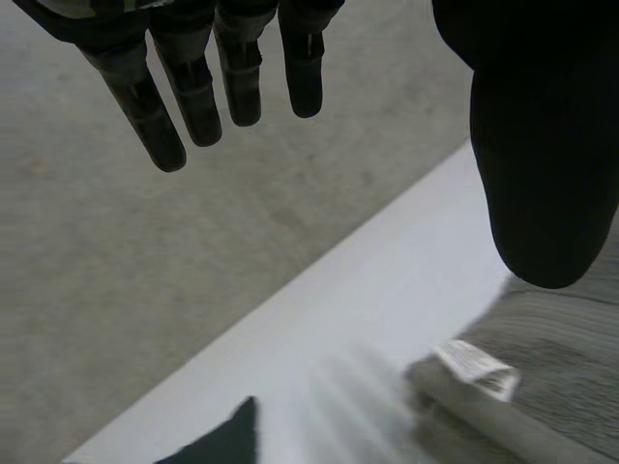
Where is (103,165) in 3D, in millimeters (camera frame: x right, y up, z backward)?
(-335, 113, -610)

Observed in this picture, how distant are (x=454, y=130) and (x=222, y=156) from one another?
493 millimetres

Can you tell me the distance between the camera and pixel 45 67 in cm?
57.9

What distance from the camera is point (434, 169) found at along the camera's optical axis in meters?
0.790

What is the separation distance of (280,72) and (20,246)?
515 mm

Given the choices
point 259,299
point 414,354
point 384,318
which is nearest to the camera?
point 414,354

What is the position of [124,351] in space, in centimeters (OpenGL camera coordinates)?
(-31.2, -19.5, -63.3)

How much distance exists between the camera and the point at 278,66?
68.9 cm

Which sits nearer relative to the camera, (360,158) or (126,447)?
(126,447)

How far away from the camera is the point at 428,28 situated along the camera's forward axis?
782mm

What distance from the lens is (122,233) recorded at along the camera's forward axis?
2.046 ft

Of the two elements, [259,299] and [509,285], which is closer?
[509,285]

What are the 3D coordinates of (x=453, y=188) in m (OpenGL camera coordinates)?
(0.231, 0.075, -0.614)

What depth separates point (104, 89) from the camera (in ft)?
1.985

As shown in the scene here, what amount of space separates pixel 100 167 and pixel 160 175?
0.300 feet

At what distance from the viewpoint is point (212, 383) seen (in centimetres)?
51.7

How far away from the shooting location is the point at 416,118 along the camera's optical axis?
0.784m

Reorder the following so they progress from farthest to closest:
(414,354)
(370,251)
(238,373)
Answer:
(370,251)
(238,373)
(414,354)

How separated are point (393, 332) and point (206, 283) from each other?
1.322 feet

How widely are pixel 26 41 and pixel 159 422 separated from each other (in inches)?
23.48

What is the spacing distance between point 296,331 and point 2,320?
1.512ft

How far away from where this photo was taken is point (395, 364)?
1.053ft

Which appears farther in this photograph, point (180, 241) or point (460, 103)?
point (460, 103)
